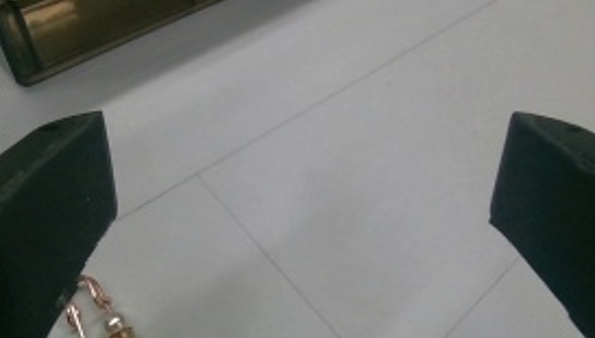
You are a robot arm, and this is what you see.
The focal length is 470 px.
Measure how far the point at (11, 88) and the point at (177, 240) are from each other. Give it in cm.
8.9 cm
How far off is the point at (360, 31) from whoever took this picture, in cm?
22.2 cm
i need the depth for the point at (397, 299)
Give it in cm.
14.9 cm
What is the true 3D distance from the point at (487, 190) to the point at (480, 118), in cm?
3.6 cm
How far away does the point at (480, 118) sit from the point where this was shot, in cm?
20.1 cm
